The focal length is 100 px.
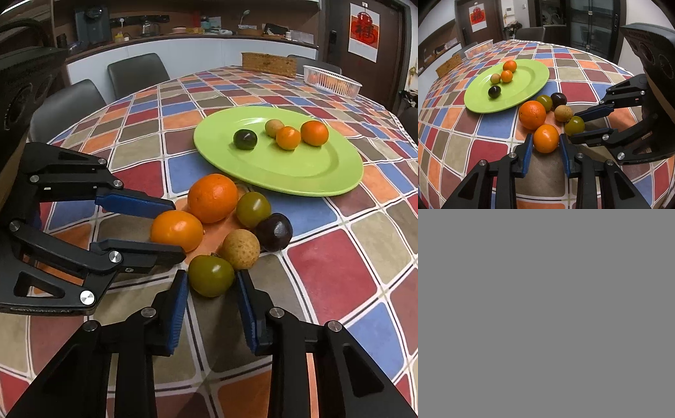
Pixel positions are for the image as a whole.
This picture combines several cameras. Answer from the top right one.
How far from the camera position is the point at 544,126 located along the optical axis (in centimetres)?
12.2

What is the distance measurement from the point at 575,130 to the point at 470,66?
23.59 inches

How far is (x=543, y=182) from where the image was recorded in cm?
9.4

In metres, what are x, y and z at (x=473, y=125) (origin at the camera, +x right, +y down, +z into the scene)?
(-0.137, 0.038, 0.152)

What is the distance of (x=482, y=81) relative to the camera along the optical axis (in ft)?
0.789

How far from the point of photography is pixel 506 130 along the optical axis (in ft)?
0.480

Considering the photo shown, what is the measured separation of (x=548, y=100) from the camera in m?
0.158

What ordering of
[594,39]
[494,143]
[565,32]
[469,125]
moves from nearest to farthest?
[494,143], [469,125], [594,39], [565,32]

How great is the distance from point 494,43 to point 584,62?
2344 mm

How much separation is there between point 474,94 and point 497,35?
7.803ft

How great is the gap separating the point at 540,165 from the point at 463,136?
0.497 feet

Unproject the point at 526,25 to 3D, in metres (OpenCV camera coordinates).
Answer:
(-0.371, -1.540, 1.494)

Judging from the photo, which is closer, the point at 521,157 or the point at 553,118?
the point at 521,157

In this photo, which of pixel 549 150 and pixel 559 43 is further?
pixel 559 43

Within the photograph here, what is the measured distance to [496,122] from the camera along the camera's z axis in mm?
158

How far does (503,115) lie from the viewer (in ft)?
0.549

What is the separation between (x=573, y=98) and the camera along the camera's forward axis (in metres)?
0.189
